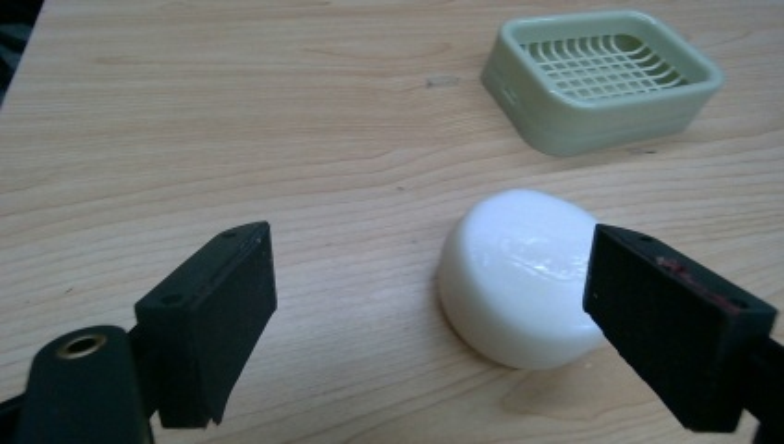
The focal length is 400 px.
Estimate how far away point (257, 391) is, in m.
0.14
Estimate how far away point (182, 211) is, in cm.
17.6
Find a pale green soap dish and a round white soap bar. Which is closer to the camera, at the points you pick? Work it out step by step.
Pale green soap dish: pixel (600, 78), depth: about 24.4 cm
Round white soap bar: pixel (520, 272), depth: about 13.3 cm
Comparison: 13.3 < 24.4
Closer to the camera: round white soap bar
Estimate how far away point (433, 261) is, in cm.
17.6
